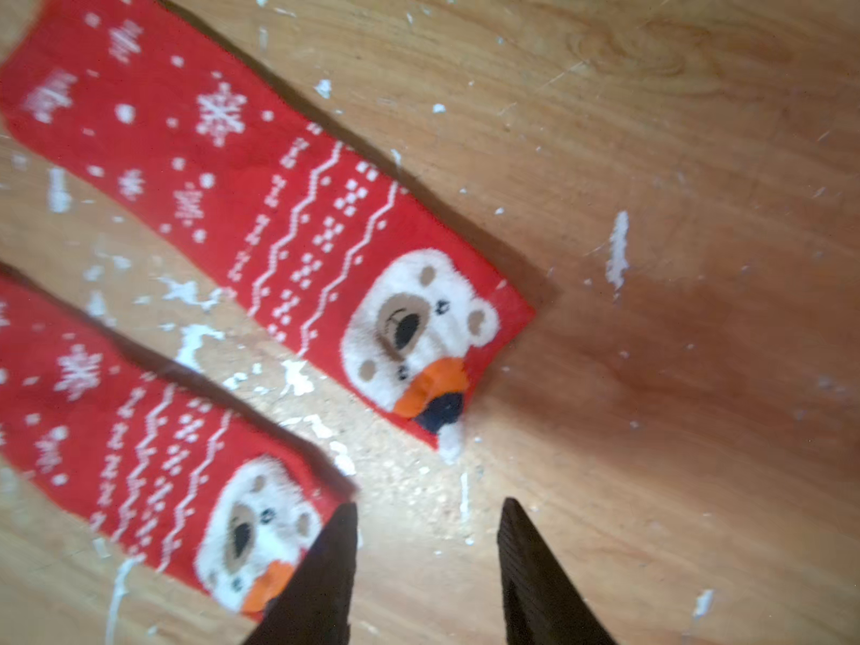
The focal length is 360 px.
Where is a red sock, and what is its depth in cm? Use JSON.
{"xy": [120, 92], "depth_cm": 16.1}
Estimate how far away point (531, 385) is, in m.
0.151
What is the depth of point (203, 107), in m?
0.157
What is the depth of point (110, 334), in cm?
17.1
